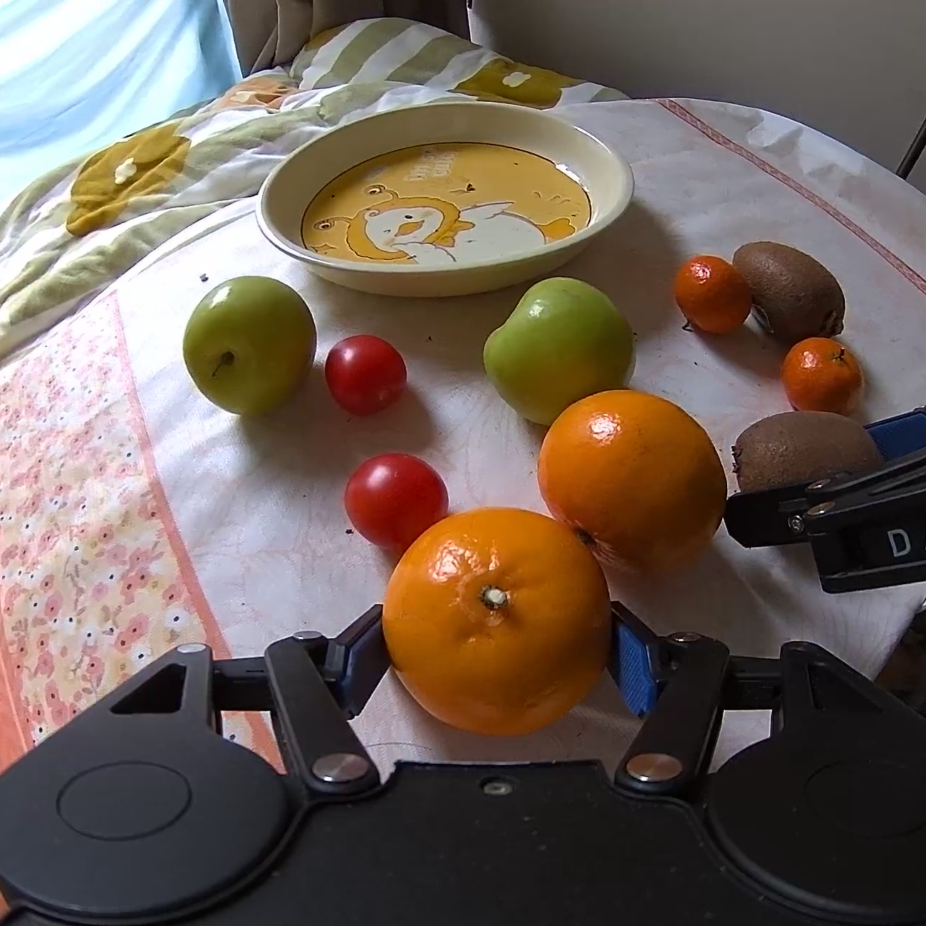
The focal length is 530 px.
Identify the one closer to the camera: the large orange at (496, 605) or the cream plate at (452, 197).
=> The large orange
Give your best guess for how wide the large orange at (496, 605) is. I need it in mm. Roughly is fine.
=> 55 mm
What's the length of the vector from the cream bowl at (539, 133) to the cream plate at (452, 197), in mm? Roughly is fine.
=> 80 mm
